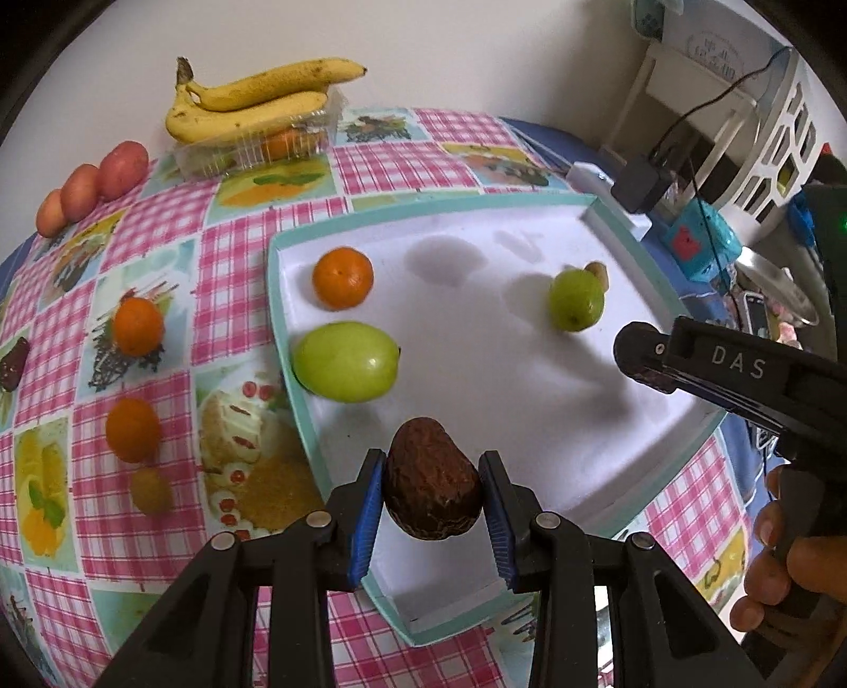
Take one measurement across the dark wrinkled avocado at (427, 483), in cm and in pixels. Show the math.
Actual size ≈ 3.4 cm
Endpoints: (389, 514), (464, 454)
Apparent size = √((464 - 389)² + (514 - 454)²) = 96 px
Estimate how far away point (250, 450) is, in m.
0.15
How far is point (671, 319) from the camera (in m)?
0.23
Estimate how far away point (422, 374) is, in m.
0.18
